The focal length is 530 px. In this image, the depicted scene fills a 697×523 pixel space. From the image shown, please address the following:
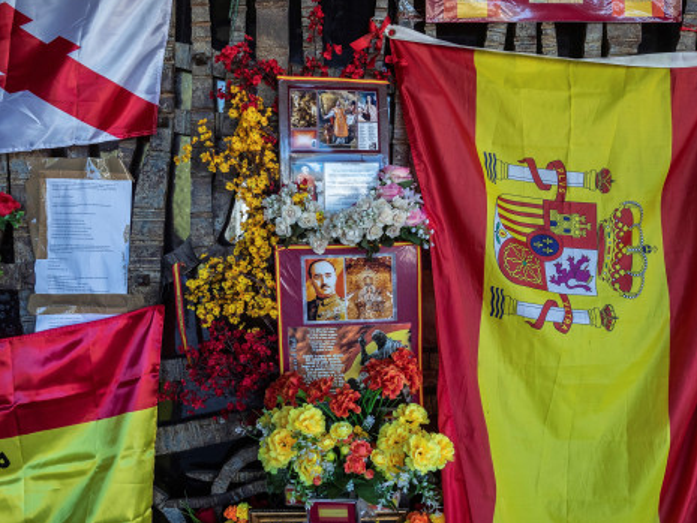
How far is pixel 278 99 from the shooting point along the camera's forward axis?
2.75 m

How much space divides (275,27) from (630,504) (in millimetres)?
3034

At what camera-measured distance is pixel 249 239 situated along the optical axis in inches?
108

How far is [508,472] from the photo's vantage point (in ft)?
8.55

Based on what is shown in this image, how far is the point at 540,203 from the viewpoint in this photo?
2.67m

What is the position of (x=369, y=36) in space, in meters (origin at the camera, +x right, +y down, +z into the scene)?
(0.11, -1.15, 2.74)

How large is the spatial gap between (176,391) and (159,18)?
1.94m

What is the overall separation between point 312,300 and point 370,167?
75 centimetres

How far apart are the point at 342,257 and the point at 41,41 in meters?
1.84

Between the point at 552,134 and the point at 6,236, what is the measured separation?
2.88 metres

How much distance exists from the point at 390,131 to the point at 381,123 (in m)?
0.11

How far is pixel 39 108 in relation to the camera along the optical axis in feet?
8.74

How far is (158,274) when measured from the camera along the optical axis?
9.31ft

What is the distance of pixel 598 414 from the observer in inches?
105

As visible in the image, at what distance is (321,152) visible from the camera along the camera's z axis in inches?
108

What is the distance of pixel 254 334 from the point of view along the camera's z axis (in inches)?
108

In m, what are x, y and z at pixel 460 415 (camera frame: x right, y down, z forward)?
(0.55, 0.75, 2.60)

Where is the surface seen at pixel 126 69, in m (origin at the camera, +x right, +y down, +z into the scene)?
(-1.13, -0.97, 2.71)
